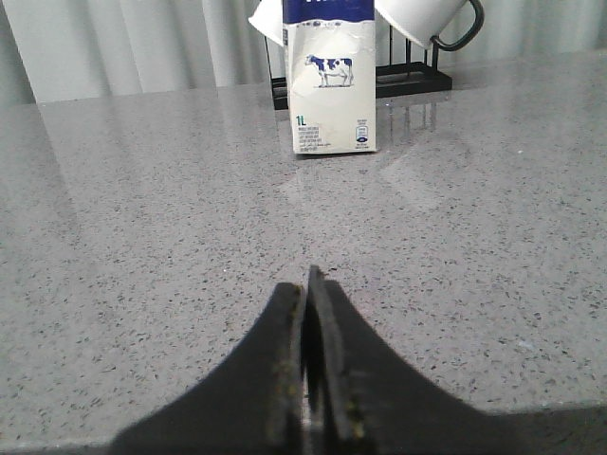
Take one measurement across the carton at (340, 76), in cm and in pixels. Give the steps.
Physical size ≈ 7.3 cm
Opposite edges: (286, 76), (375, 76)
Apparent size = 375 - 286 = 89 px
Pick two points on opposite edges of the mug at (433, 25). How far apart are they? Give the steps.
Physical size ≈ 9.9 cm
Opposite edges: (392, 25), (481, 25)
Apparent size = 481 - 392 = 89 px
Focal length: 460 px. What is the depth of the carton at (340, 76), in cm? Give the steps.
Depth = focal length · physical size / apparent size = 460 · 7.3 / 89 = 37.7 cm
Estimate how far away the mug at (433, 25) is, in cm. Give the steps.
Depth = focal length · physical size / apparent size = 460 · 9.9 / 89 = 51.2 cm
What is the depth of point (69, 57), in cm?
73.7
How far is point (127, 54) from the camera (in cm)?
74.2
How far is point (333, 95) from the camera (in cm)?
39.4
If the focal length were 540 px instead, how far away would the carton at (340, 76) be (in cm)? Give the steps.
Depth = focal length · physical size / apparent size = 540 · 7.3 / 89 = 44.3 cm
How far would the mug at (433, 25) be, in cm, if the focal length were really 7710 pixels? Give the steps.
Depth = focal length · physical size / apparent size = 7710 · 9.9 / 89 = 857.6 cm
